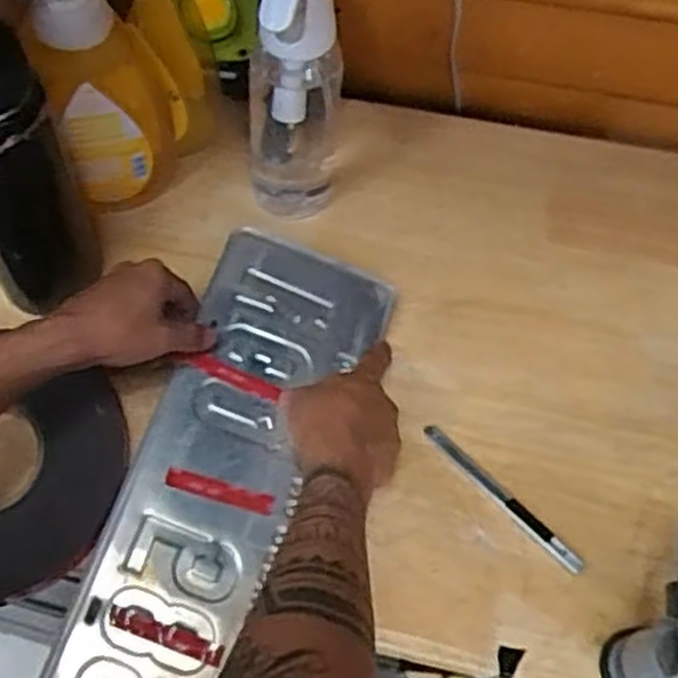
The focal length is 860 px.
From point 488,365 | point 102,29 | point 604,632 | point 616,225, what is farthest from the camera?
point 616,225

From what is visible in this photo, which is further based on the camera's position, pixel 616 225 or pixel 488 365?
pixel 616 225

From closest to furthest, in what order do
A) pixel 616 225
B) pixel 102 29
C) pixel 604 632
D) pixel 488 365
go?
pixel 102 29, pixel 604 632, pixel 488 365, pixel 616 225

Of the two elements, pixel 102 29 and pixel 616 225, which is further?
pixel 616 225

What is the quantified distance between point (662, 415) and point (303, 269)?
282 mm

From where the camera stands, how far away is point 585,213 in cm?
73.8

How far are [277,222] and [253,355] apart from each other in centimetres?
13.9

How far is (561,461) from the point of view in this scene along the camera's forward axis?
64.1 centimetres

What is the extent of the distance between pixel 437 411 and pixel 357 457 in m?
0.157

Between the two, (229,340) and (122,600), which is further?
(229,340)

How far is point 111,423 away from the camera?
0.598 m

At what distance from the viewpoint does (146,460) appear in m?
0.591

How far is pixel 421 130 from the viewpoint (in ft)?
2.503

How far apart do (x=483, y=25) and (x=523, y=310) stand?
251 millimetres

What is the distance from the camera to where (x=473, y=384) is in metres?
0.661

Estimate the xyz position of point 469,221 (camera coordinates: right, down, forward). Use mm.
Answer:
(107, -99, 722)

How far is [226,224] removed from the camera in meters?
0.709

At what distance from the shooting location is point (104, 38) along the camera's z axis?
53.7 cm

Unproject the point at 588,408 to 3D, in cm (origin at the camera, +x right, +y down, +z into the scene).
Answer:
(18.1, 4.9, 65.8)

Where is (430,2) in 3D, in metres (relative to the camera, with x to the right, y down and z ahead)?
(0.078, -0.286, 0.722)

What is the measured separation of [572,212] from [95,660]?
1.644 feet

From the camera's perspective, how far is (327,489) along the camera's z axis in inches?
18.48

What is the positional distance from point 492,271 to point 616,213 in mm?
126
